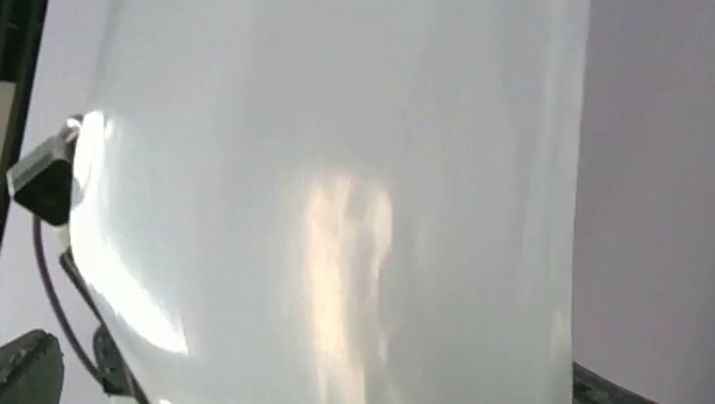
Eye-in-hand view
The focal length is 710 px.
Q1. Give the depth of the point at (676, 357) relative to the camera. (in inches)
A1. 31 inches

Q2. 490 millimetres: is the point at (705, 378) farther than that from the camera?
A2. yes

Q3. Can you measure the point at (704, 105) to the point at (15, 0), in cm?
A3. 286 centimetres

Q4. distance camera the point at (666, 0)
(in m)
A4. 0.78 metres

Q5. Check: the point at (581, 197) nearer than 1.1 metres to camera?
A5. yes

